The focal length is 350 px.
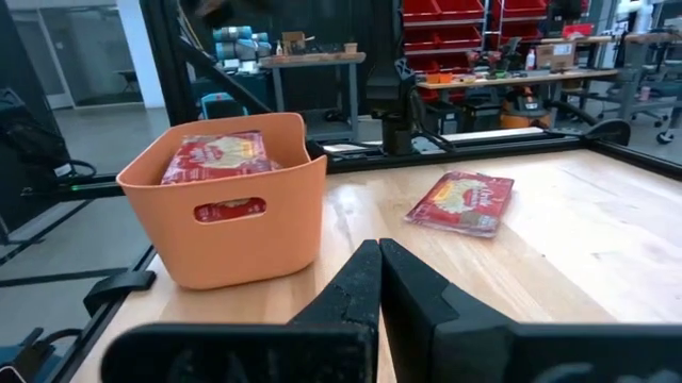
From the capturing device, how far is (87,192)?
1.883 ft

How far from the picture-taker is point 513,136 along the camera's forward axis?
2.275ft

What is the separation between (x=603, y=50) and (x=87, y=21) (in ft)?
18.37

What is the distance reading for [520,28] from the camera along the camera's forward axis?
379.0 centimetres

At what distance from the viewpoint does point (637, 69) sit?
298.6cm

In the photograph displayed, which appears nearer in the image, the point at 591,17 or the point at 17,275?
the point at 17,275

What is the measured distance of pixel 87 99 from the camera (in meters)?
4.25

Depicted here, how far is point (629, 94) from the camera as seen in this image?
10.115 ft

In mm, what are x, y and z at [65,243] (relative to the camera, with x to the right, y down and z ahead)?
(-1743, 318, 2148)

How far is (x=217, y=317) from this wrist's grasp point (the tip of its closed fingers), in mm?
241

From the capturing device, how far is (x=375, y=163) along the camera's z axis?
2.018 feet

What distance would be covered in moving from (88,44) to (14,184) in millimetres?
2634

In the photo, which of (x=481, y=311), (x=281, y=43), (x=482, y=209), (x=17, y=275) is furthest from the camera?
(x=281, y=43)

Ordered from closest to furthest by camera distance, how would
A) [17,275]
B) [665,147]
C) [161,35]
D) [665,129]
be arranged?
[161,35] < [17,275] < [665,147] < [665,129]

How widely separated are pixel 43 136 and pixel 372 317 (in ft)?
2.32

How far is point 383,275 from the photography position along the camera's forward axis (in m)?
0.08

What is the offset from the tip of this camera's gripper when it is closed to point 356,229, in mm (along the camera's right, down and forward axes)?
(7, 27, 317)

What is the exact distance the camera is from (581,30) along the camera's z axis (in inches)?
135.92

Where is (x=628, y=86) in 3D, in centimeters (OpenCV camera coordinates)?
(257.1, -95.6, 307.5)

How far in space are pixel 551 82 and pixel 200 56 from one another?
11.048ft

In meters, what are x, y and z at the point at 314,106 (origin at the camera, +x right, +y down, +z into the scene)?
(-0.262, -0.811, 3.259)

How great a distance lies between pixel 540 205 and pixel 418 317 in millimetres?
459

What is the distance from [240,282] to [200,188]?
10.8cm

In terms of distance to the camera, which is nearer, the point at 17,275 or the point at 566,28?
the point at 17,275

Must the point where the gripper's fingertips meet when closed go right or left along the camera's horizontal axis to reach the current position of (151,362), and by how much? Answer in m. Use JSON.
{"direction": "left", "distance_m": 0.031}

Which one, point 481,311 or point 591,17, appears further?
point 591,17

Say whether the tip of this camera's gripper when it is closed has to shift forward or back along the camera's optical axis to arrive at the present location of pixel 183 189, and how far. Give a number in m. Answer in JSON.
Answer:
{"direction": "forward", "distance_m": 0.161}
